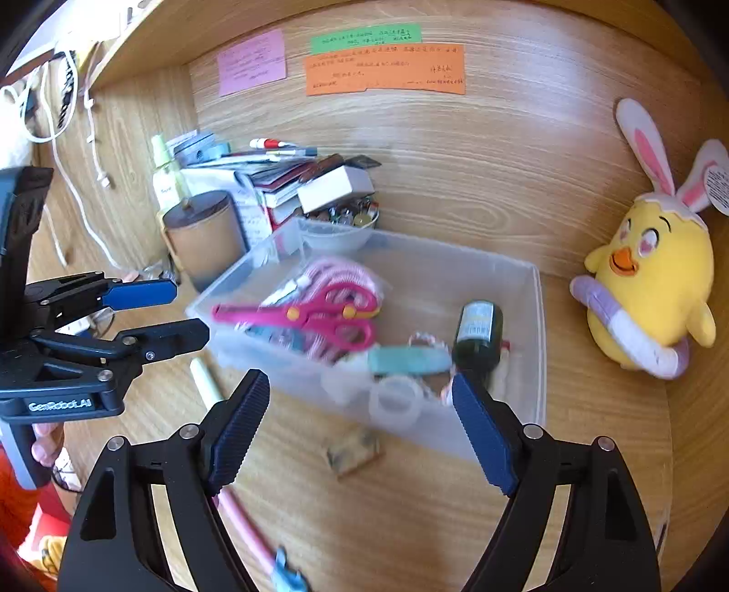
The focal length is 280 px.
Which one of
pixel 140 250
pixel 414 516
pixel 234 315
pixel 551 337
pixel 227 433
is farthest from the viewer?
pixel 140 250

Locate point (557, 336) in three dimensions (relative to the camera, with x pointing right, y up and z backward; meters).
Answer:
(0.210, -0.036, -0.243)

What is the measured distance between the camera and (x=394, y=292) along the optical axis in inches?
12.10

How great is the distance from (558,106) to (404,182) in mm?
222

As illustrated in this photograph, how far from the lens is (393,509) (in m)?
0.151

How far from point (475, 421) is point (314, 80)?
0.405 meters

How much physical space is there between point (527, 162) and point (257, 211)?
13.08 inches

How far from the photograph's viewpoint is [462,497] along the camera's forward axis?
0.150 metres

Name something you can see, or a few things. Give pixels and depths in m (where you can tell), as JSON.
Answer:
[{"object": "pink cord", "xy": [337, 273]}, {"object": "clear plastic bin", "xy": [538, 364]}, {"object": "tape ring", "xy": [396, 401]}, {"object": "pale green stick", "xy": [205, 378], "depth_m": 0.223}, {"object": "dark bottle", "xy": [479, 332], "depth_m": 0.205}, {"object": "bowl", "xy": [337, 227], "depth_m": 0.281}]

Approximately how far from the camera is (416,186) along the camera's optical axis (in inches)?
13.21

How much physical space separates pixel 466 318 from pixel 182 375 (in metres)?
0.278

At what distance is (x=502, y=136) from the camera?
0.807 ft

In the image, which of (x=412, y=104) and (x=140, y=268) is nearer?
(x=412, y=104)

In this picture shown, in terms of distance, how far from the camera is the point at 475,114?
244mm

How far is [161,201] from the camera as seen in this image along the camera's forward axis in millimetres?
305

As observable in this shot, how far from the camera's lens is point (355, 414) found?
191 mm

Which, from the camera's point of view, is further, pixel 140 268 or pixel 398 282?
pixel 140 268

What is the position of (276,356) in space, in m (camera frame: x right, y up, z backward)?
(-0.052, -0.034, -0.170)
